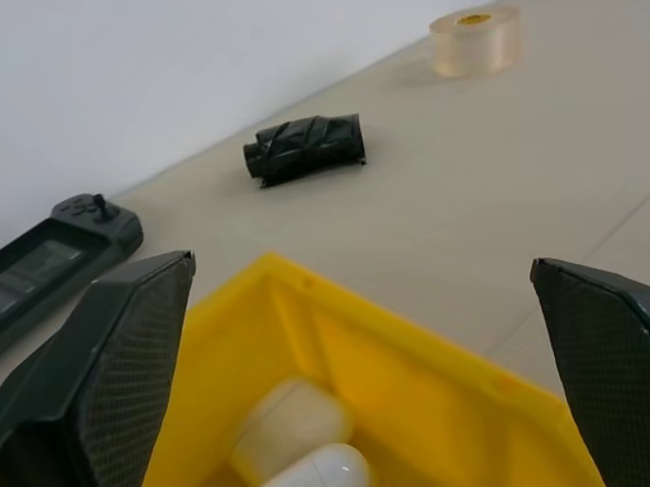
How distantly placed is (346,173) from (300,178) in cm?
4.8

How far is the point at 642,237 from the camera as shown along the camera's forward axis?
12.25 inches

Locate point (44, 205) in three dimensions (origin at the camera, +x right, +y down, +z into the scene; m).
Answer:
(-0.298, -0.040, 0.532)

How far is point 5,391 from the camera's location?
0.058m

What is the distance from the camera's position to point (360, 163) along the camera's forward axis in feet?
1.605

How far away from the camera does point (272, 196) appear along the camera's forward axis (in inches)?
18.93

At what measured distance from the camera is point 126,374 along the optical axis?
6.7 cm

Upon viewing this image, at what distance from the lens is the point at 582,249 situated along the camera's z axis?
31.6 cm

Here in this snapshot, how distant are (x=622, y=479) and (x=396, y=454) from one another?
162 mm

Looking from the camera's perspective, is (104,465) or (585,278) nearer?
(104,465)

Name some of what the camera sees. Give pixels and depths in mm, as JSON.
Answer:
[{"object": "bin", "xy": [433, 373], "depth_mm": 173}]

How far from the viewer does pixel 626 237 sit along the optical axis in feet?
1.033

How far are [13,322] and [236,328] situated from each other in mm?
252

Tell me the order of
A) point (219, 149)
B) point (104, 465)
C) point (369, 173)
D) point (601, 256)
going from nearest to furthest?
point (104, 465) → point (601, 256) → point (369, 173) → point (219, 149)

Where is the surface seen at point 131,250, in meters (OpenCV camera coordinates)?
(-0.174, 0.006, 0.452)

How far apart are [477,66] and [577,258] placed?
357 mm

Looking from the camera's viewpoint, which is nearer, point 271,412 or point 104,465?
point 104,465

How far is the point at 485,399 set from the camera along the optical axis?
0.517ft
